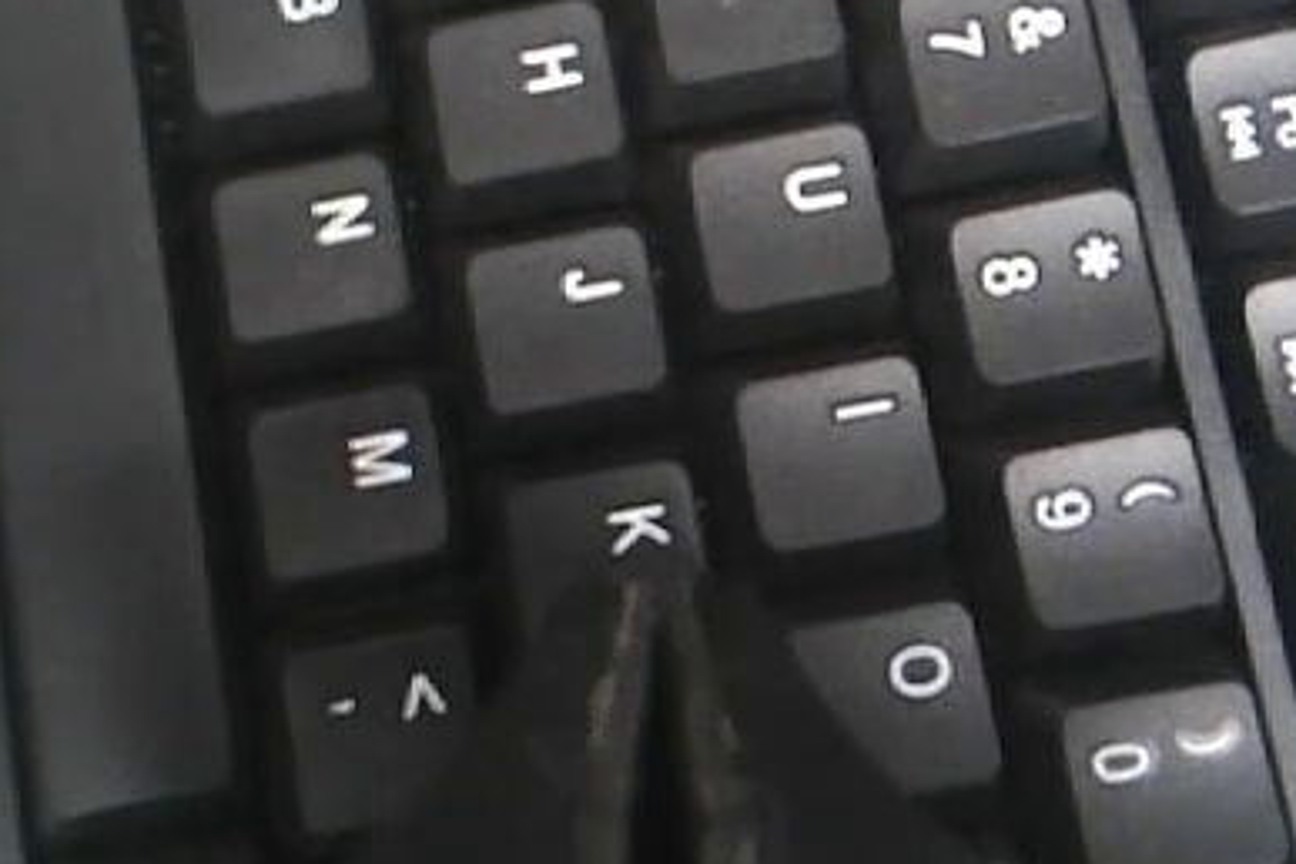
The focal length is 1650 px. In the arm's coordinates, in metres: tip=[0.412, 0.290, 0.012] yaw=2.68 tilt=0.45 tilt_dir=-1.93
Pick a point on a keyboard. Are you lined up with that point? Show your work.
Keyboard: at (426, 105)
Spot straight below the gripper: (660, 768)
Offset right in the picture: about -0.020 m
Offset up in the picture: about 0.051 m
Picture right, in the arm's axes = (cos(yaw), sin(yaw)) = (cos(2.68), sin(2.68)) = (-0.895, 0.445)
Picture up, in the arm's axes = (-sin(yaw), cos(yaw)) = (-0.445, -0.895)
Move = offset right * picture right + offset up * picture up = -0.020 * (-0.895, 0.445) + 0.051 * (-0.445, -0.895) = (-0.005, -0.055) m
Goal = tip + move = (0.412, 0.290) + (-0.005, -0.055) = (0.407, 0.235) m
Length of the move = sqrt((-0.005)^2 + (-0.055)^2) = 0.055 m
Lined up (within 0.02 m)? 0.055 >= 0.02, so no
